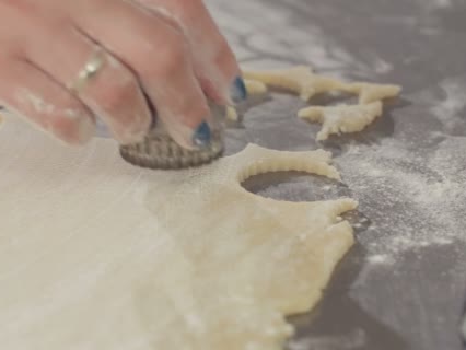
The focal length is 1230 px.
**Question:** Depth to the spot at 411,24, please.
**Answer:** Roughly 68.2 centimeters from the viewpoint.

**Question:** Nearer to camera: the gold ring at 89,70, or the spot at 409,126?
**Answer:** the gold ring at 89,70

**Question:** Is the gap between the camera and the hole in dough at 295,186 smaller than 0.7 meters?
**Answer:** Yes.

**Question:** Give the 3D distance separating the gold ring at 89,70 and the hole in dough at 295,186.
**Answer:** 10.4 centimeters or so.

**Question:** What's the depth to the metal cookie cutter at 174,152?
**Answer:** 49.3 centimeters or so.

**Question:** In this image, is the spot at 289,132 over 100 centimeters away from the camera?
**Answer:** No.

